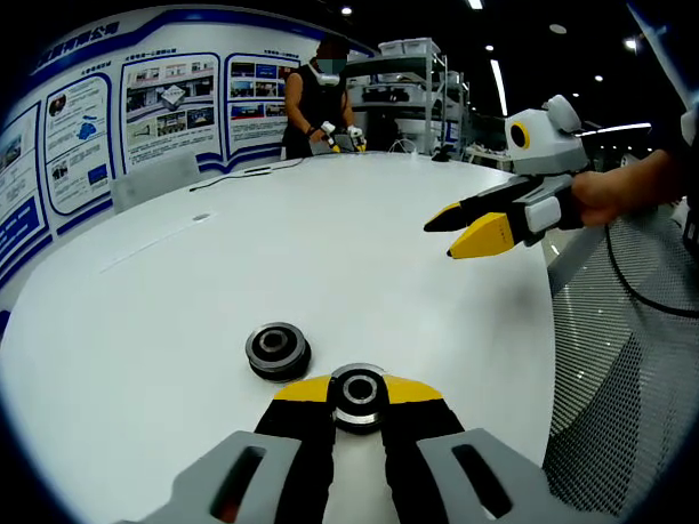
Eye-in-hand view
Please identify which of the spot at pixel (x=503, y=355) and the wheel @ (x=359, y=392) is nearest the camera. the wheel @ (x=359, y=392)
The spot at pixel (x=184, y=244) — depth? 33.2 cm
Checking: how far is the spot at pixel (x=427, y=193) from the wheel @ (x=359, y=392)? 54.2 cm
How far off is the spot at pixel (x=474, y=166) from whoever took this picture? 126.5 cm
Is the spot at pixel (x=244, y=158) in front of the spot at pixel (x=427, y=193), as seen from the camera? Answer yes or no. no
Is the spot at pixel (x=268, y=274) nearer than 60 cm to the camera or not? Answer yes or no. yes
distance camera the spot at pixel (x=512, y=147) 18.5 cm
